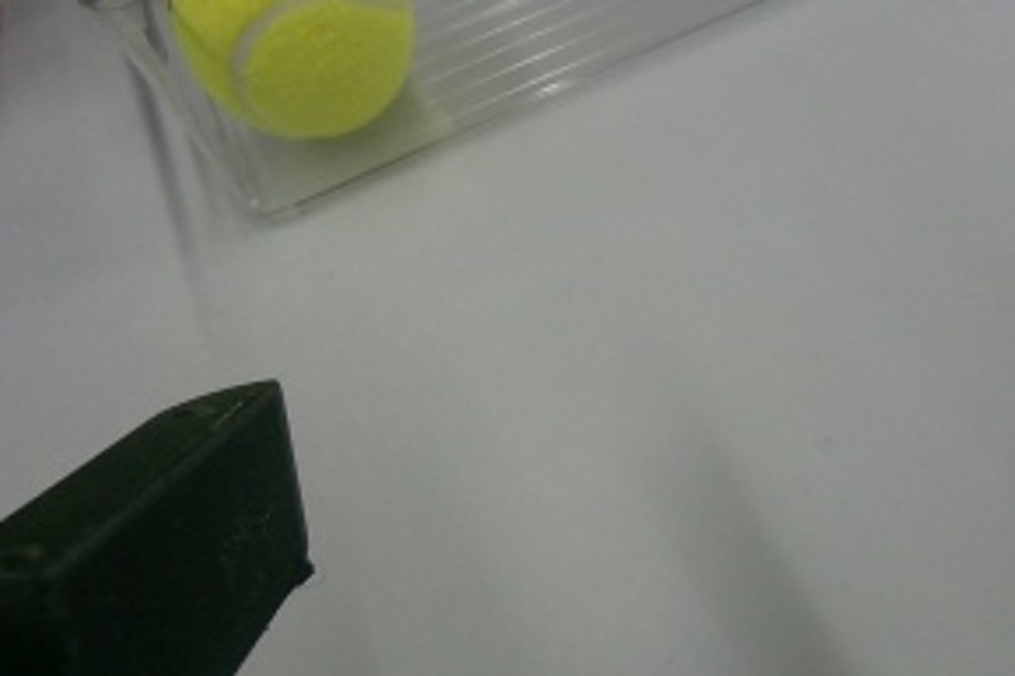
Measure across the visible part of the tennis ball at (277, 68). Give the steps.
Real span ≈ 5.8 cm
Endpoints: (190, 68), (407, 68)
Span in the image = 407 - 190 = 217 px
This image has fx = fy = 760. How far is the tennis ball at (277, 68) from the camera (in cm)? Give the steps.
Depth = focal length * real span / span in the image = 760 * 5.8 / 217 = 20.3 cm
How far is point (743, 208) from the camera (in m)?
0.223
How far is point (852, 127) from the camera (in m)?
0.232
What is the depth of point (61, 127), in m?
0.273
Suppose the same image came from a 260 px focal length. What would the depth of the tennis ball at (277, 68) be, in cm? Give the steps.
Depth = focal length * real span / span in the image = 260 * 5.8 / 217 = 6.9 cm
